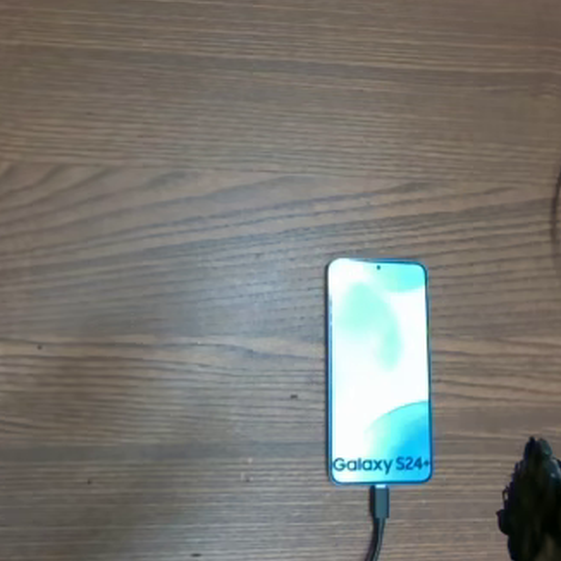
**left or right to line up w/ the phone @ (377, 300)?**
Right.

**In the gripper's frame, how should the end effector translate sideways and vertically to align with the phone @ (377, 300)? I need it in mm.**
90 mm right, then 119 mm down.

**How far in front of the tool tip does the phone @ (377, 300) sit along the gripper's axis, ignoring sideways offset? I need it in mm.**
~291 mm.

